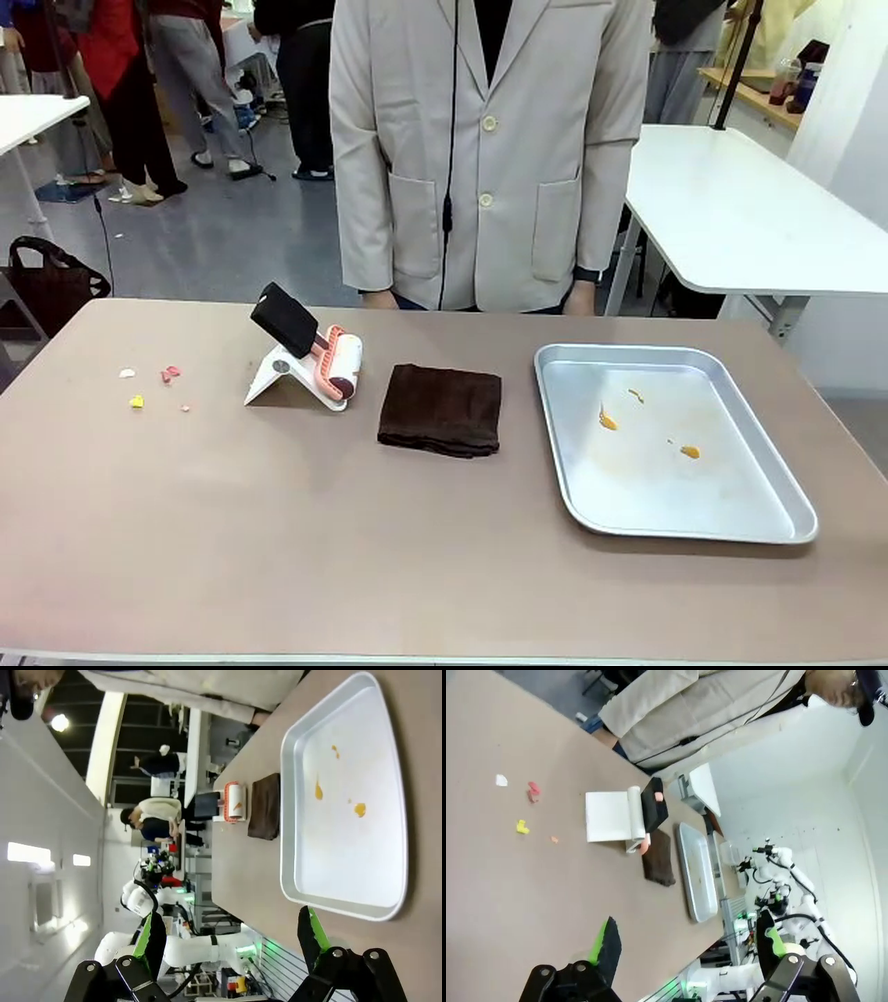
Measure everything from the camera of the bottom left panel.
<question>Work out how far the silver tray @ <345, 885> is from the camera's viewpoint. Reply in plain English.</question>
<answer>About 1 foot from the camera.</answer>
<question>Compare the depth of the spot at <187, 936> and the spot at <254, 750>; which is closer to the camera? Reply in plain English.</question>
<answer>Going with the spot at <254, 750>.</answer>
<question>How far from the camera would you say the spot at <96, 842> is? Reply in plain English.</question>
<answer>Roughly 17 feet from the viewpoint.</answer>
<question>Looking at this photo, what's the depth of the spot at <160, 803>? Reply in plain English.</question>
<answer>I'd estimate 9 feet.</answer>
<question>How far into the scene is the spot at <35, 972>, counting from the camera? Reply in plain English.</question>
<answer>6 feet.</answer>
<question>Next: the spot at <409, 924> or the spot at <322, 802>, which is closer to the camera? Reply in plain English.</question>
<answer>Going with the spot at <409, 924>.</answer>
